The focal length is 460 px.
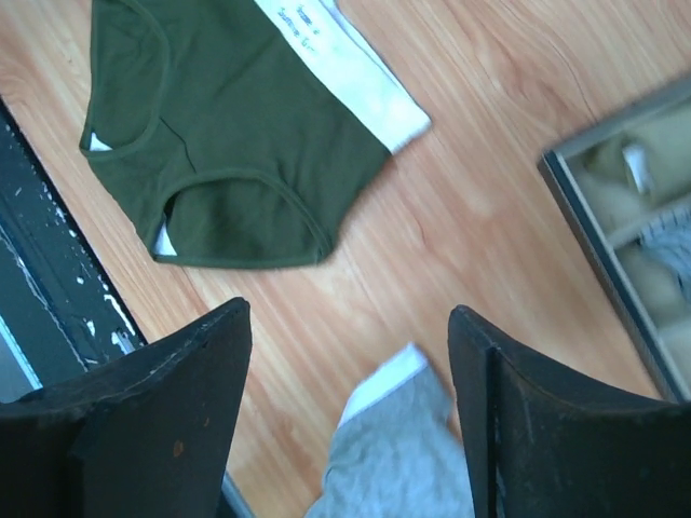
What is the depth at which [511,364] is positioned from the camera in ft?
0.29

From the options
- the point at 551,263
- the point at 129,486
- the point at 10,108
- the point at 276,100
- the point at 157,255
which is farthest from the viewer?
the point at 10,108

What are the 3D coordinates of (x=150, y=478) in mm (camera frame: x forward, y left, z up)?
(81, 33, -38)

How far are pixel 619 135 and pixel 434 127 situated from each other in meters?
0.12

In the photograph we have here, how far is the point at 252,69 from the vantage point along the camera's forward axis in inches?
14.09

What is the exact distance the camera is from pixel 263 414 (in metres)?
0.38

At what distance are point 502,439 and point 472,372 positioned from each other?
2.4 cm

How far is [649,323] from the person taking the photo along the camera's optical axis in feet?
0.82

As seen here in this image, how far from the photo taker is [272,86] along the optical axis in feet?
1.16

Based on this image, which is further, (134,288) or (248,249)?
(134,288)

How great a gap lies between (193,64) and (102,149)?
4.43 inches

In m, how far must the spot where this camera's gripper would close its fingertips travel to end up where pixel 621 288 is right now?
0.19

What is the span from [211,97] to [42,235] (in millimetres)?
215

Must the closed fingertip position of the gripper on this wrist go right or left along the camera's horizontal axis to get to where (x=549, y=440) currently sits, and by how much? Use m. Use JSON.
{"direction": "right", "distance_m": 0.028}

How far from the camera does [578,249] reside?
303mm

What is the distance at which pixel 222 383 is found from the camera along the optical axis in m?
0.12

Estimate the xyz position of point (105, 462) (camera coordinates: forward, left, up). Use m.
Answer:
(0.068, 0.034, -0.029)

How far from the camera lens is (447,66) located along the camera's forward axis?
1.047 ft

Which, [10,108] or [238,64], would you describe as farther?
[10,108]

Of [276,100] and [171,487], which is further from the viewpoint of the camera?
[276,100]

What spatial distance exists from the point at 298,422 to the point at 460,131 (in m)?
0.26

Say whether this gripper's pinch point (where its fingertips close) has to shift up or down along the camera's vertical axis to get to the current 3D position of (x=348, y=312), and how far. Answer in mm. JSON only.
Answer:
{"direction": "down", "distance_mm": 23}

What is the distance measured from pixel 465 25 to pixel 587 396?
30.8 centimetres

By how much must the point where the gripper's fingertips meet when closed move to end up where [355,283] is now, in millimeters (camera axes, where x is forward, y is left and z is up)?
(201, -7, -1)

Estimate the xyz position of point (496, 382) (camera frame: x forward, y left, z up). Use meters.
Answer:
(0.091, -0.030, -0.025)

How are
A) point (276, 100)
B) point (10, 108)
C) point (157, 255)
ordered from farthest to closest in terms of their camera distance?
point (10, 108) → point (157, 255) → point (276, 100)

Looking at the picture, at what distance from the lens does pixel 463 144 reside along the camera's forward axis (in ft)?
1.05
